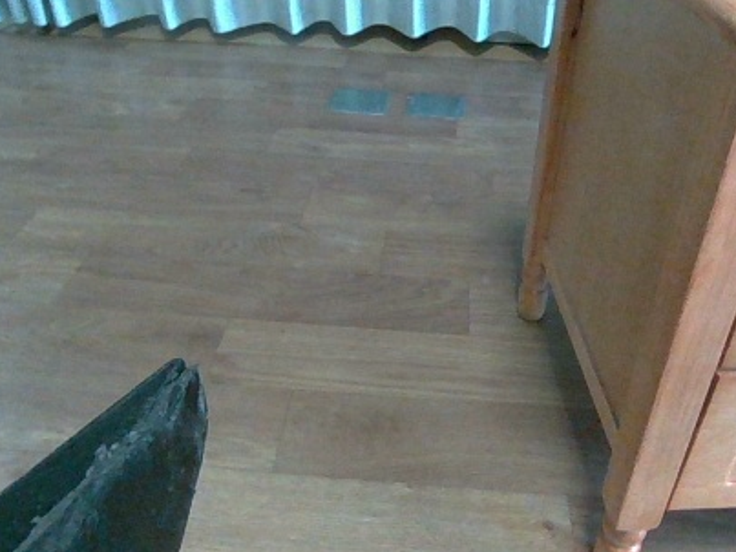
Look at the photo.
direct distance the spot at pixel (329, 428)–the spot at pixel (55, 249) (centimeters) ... 57
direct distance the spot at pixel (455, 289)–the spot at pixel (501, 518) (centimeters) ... 38
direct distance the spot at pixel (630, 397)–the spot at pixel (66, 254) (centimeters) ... 89
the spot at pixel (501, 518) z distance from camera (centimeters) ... 73
